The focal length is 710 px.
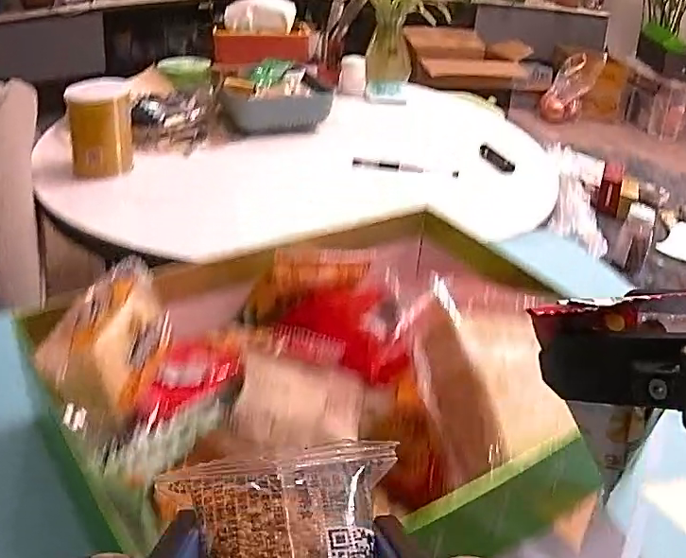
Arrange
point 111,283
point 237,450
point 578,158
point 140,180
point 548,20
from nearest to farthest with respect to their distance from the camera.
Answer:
point 237,450
point 111,283
point 140,180
point 578,158
point 548,20

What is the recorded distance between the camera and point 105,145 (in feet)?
2.808

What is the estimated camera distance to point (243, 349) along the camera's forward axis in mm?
343

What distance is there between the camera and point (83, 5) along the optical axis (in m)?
2.043

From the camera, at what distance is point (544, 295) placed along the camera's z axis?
400 mm

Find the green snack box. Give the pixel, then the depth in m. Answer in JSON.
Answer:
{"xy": [508, 500], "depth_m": 0.279}

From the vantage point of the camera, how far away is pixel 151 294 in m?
0.346

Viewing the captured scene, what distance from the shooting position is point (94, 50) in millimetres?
2119

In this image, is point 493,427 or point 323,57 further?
point 323,57

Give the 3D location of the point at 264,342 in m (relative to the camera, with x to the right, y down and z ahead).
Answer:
(-0.039, 0.032, 0.351)

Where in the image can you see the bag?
(611, 439)

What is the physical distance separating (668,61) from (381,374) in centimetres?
264.3

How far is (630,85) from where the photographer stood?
2670 mm

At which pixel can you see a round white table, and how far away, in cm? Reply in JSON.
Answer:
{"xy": [282, 187], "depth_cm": 87.9}

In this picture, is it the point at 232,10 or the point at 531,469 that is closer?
the point at 531,469

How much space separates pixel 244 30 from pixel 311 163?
42.2cm

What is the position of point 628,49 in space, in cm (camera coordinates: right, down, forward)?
(128.9, -105.4, 289.9)

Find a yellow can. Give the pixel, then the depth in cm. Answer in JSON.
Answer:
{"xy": [97, 126], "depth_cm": 84.1}

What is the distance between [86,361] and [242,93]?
0.812m

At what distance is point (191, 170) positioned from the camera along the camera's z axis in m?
0.908

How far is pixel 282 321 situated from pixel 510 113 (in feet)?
7.649
